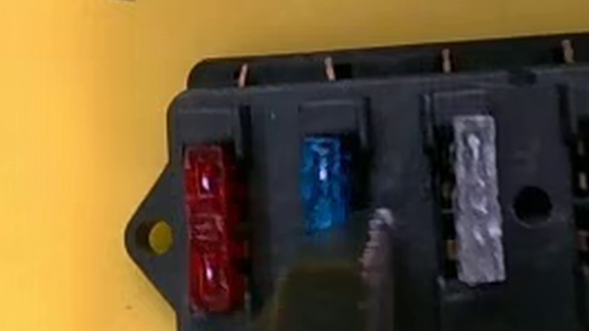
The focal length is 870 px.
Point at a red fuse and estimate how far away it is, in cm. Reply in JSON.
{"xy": [214, 201], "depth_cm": 10.9}
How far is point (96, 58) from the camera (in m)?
0.137
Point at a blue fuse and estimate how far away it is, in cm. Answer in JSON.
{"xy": [323, 154], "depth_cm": 11.0}
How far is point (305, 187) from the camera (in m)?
0.110
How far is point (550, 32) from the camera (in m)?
0.143
